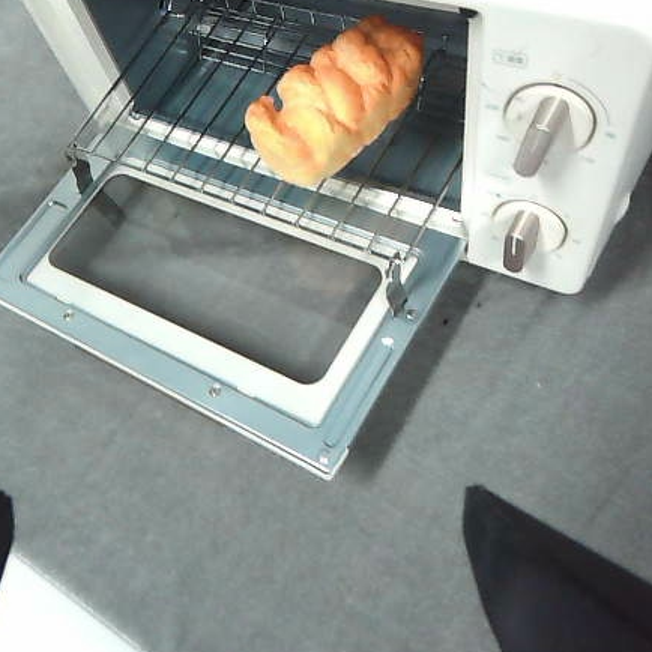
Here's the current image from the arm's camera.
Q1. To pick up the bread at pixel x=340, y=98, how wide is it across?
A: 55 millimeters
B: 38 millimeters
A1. A

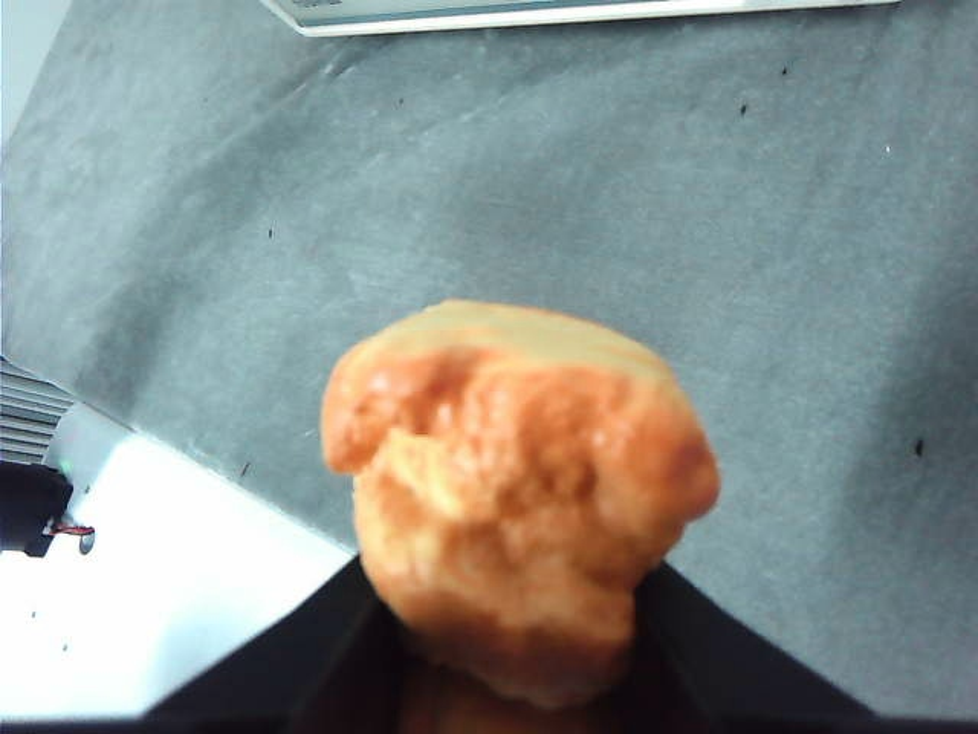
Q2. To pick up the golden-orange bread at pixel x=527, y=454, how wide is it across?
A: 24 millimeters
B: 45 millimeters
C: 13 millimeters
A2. B

